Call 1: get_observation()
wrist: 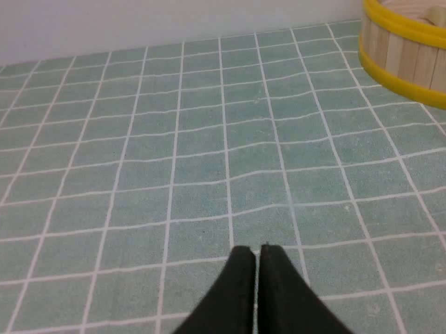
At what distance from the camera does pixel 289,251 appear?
28.2 cm

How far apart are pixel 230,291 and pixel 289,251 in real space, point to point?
20.2 cm

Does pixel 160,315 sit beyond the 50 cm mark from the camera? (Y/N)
N

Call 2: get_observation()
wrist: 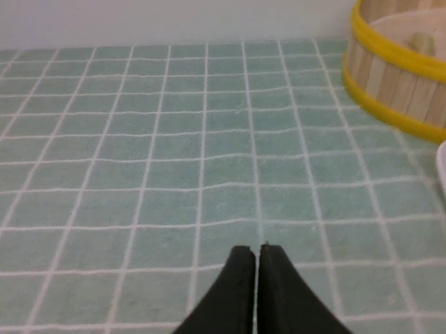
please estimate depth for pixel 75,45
56.4 cm

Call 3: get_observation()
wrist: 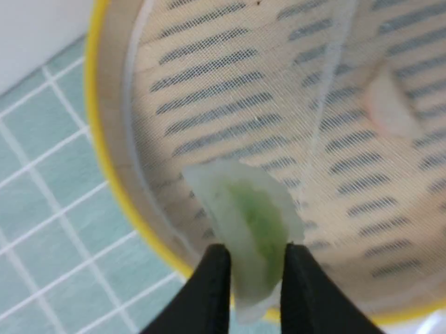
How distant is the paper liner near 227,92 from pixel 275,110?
3.1 cm

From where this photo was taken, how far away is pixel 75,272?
30.1 cm

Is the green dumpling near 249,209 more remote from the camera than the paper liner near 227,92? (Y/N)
N

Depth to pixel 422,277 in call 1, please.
25.4 cm

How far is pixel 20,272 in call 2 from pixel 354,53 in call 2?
36.1 cm

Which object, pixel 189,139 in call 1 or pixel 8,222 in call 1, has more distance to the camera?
pixel 189,139 in call 1

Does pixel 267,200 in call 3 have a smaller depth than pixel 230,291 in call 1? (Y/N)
N

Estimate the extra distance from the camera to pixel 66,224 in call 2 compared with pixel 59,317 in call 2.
5.9 cm

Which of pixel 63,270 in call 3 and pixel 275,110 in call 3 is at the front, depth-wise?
pixel 275,110 in call 3

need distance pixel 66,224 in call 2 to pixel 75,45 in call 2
32.7 cm

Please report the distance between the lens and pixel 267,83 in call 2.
48.0 cm

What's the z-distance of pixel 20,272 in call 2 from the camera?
28.4 cm

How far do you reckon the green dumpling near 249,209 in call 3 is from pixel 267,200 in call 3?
0.8 cm

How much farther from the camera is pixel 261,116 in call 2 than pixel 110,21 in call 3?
21.2 cm

